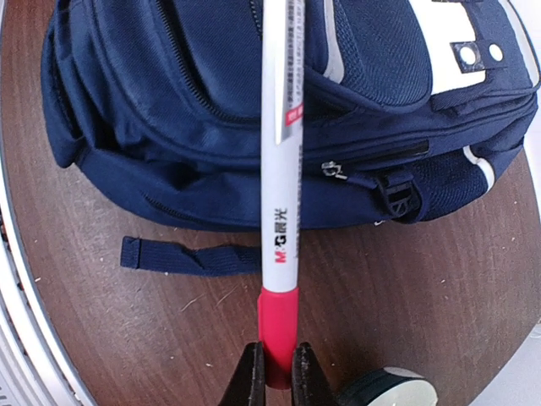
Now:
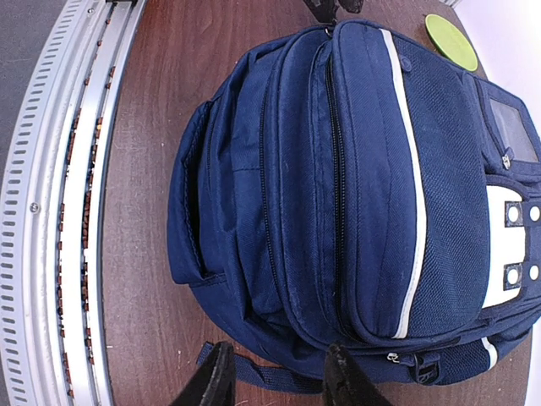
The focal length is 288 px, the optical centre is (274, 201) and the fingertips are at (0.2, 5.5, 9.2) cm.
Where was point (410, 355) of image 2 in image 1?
[365, 174]
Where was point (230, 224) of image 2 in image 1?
[66, 53]
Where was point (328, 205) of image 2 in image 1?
out of view
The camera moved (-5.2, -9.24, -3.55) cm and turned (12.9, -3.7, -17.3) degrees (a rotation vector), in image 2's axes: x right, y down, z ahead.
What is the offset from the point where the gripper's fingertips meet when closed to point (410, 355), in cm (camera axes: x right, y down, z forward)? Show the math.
In image 1: (365, 174)
Lens distortion: too large to triangulate
Depth by eye ≈ 20.3 cm
Right of the camera ≈ 11.7 cm
Down from the camera ≈ 13.3 cm
Offset = (right, down, depth) − fingertips = (11.7, 13.3, 20.3) − (0.2, 5.5, 9.2) = (11.5, 7.8, 11.1) cm
Would the fingertips close on that exact spot? no
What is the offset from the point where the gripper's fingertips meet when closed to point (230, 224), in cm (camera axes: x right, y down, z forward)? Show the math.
In image 1: (66, 53)
Lens distortion: too large to triangulate
Depth by eye ≈ 16.5 cm
Right of the camera = (x − centre x) × depth / focal length = (230 − 274) × 16.5 / 288 = -2.5 cm
Down from the camera = (y − centre y) × depth / focal length = (224 − 201) × 16.5 / 288 = 1.3 cm
Offset = (right, down, depth) − fingertips = (-2.5, 1.3, 16.5) − (0.2, 5.5, 9.2) = (-2.7, -4.2, 7.3) cm
Would the fingertips close on that exact spot? no
